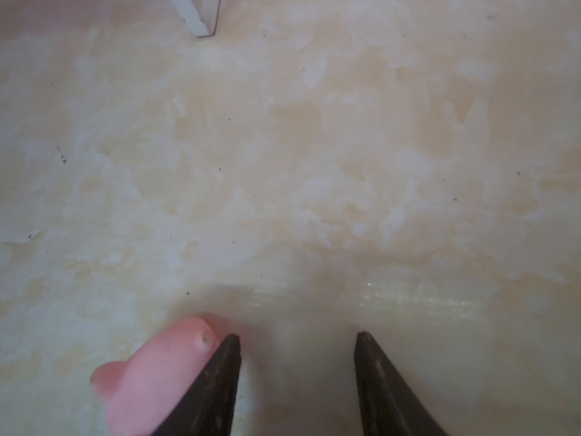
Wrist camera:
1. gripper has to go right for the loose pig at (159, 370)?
no
